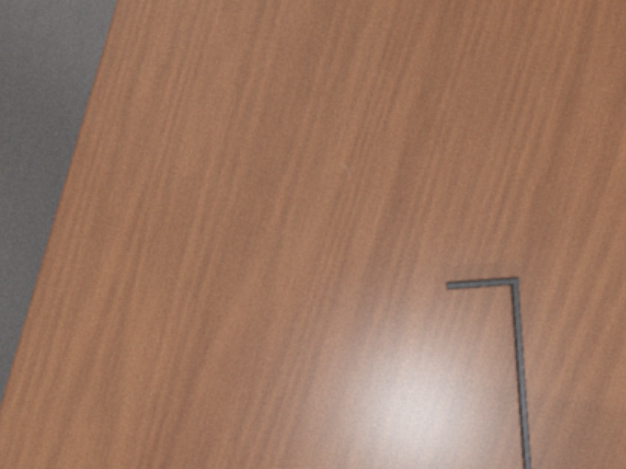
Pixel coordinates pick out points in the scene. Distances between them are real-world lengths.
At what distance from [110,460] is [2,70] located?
2.774 feet

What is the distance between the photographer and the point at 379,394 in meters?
0.238

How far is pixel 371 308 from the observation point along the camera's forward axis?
9.43 inches

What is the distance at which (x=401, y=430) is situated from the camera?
23.7 cm

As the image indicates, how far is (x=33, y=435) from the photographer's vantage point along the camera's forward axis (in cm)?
25.8

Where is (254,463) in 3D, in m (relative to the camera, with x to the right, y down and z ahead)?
(-0.025, 0.102, 0.245)

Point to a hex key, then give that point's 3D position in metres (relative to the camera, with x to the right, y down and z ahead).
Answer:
(518, 352), at (0.088, 0.051, 0.228)

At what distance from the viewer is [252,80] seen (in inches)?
9.78

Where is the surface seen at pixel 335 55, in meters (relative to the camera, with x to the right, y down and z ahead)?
(0.011, -0.078, 0.244)

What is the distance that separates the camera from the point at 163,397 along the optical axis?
0.823 feet

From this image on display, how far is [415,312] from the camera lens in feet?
0.778

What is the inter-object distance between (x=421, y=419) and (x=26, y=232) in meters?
0.835

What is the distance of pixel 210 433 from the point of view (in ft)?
0.813
